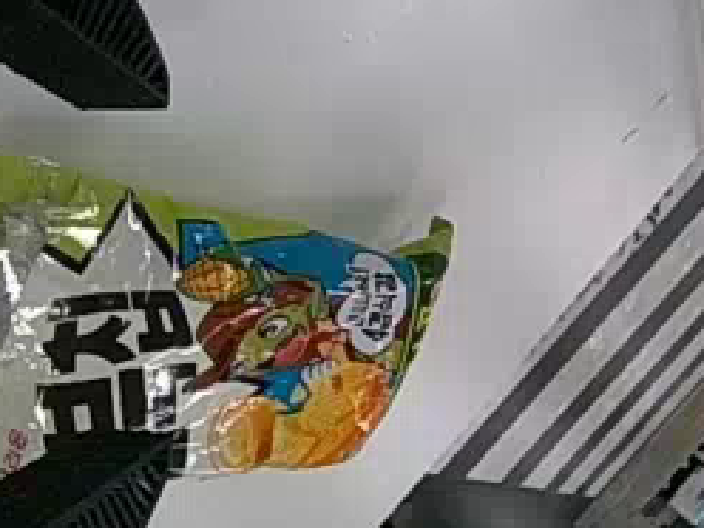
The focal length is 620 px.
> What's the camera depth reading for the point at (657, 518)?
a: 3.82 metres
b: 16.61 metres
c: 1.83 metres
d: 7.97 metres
d
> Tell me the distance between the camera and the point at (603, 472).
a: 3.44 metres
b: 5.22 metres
b
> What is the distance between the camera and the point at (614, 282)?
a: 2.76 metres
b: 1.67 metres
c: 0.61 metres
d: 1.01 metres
a
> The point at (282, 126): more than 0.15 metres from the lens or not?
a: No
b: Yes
b
